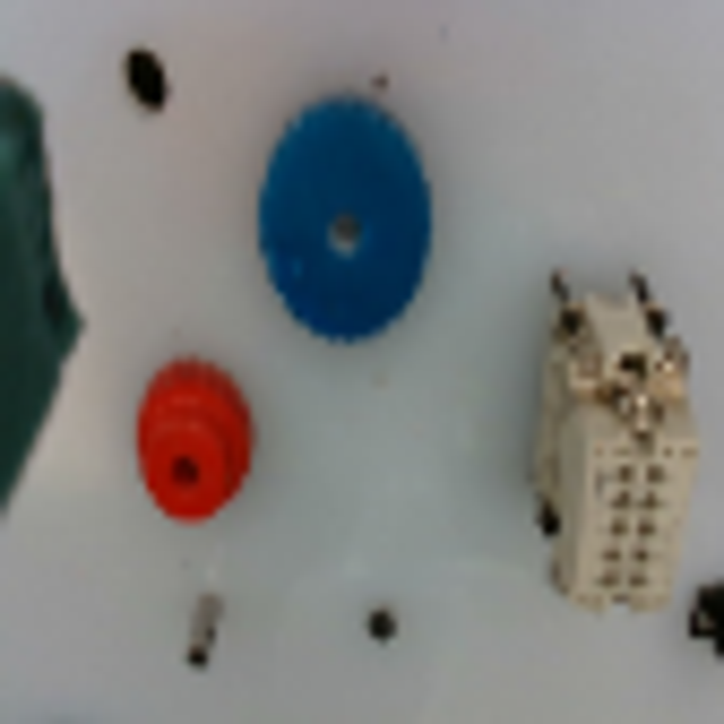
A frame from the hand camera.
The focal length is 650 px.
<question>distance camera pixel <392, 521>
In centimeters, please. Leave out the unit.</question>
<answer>35.0</answer>
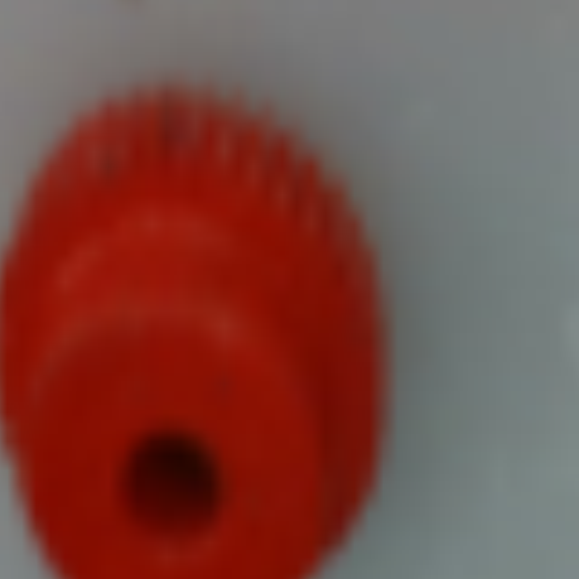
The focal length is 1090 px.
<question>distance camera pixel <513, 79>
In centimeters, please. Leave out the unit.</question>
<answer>24.9</answer>
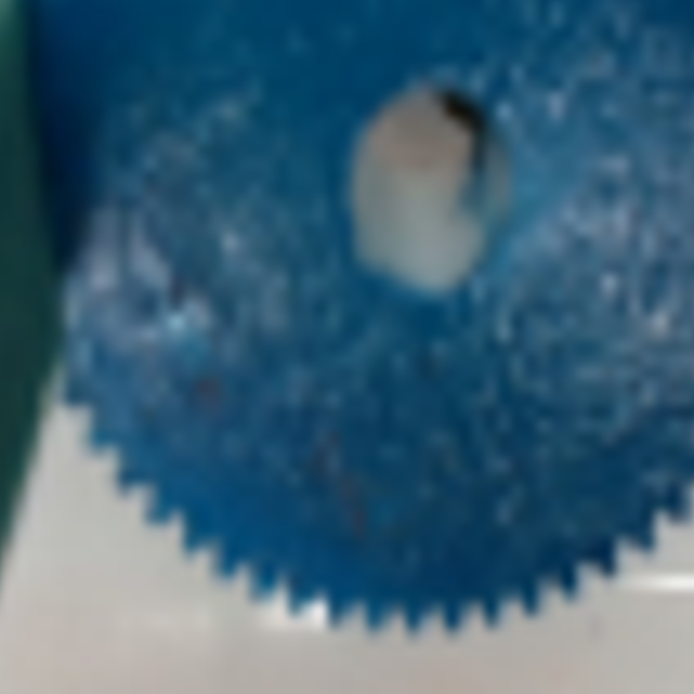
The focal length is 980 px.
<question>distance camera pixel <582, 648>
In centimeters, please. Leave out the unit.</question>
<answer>39.7</answer>
